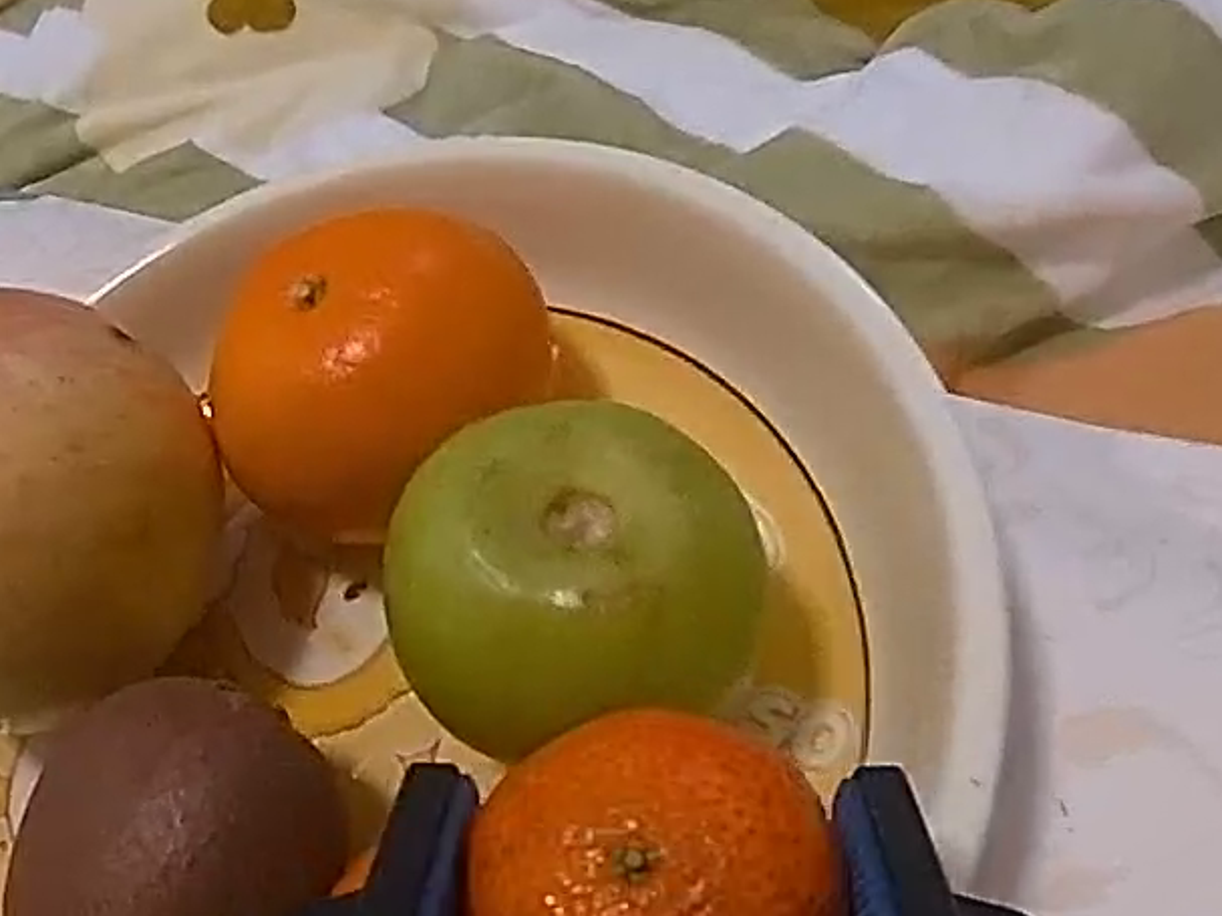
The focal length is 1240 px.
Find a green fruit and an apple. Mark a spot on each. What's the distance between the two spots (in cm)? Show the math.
Green fruit: at (572, 572), depth ≈ 14.8 cm
Apple: at (33, 502), depth ≈ 15.8 cm
Gap across the image ≈ 7.7 cm
Depth gap = 15.8 - 14.8 = 1.0 cm
Distance = √(gap across the image² + depth gap²) = √(7.7² + 1.0²) = 7.8 cm
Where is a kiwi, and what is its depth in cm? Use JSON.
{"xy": [164, 872], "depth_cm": 14.4}
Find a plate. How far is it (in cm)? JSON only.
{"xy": [917, 409], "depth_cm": 17.0}
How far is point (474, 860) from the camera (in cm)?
10.5
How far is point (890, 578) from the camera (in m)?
0.175
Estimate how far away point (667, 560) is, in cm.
14.9
